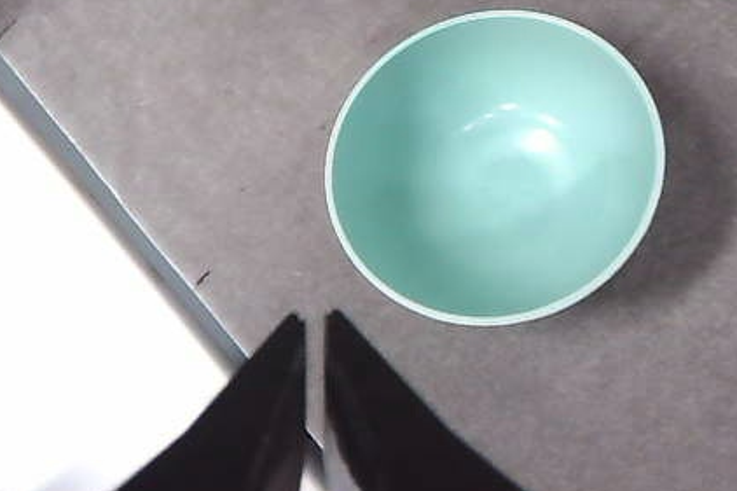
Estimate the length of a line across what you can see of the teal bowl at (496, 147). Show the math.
True span ≈ 11.8 cm
Edges: (327, 167), (662, 167)
Span in pixels = 662 − 327 = 335 px
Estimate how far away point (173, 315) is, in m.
0.37
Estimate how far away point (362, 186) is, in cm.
31.7
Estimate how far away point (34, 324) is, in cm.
39.8
